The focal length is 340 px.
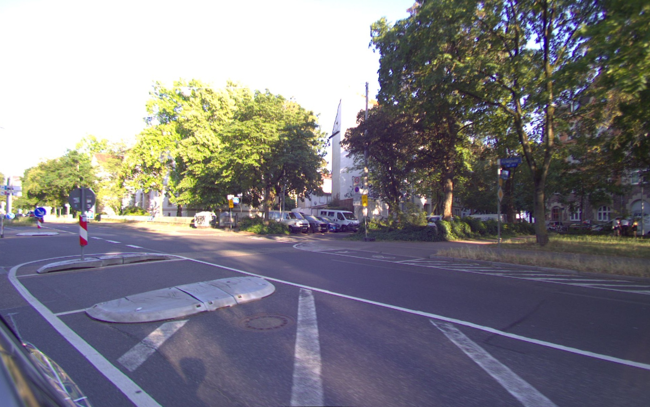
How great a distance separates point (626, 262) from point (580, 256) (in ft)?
3.47

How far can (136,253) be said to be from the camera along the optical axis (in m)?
11.3

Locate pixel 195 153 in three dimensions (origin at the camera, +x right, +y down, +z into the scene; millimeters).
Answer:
(-12698, -4810, 34388)

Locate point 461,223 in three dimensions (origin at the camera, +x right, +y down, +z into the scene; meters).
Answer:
(8.87, 1.29, 21.12)

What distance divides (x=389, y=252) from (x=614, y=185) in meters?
26.9

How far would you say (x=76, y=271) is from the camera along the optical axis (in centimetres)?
800

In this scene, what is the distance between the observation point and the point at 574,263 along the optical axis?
10.1 meters

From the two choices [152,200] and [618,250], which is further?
[152,200]

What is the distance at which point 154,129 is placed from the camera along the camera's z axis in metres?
46.0

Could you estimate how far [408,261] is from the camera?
1153 centimetres

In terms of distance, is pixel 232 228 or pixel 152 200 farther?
pixel 152 200

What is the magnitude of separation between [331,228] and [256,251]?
1966cm

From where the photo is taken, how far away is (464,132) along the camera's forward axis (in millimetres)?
21846

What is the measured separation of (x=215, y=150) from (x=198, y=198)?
206 inches

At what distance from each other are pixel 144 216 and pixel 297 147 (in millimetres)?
36959

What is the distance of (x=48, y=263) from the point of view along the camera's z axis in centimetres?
929

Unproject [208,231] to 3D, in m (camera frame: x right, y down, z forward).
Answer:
(-10.22, 2.58, 30.82)

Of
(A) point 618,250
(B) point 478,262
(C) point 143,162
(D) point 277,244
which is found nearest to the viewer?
(B) point 478,262

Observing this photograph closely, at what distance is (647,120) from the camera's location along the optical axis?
1383cm

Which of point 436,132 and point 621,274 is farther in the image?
point 436,132

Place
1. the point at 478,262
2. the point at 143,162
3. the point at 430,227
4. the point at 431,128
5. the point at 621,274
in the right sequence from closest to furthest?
the point at 621,274
the point at 478,262
the point at 431,128
the point at 430,227
the point at 143,162

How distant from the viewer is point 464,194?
36691 mm

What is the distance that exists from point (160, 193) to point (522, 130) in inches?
1869
